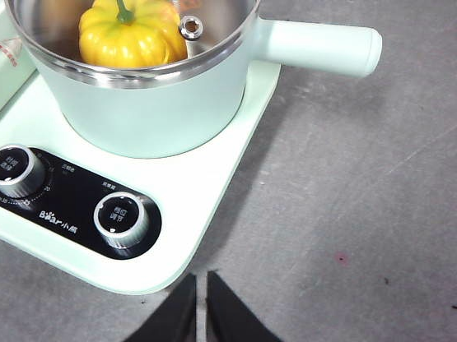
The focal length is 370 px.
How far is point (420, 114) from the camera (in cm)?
36.3
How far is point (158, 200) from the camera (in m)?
0.265
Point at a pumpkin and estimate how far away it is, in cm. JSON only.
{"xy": [132, 31], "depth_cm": 26.1}
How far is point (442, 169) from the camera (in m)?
0.337
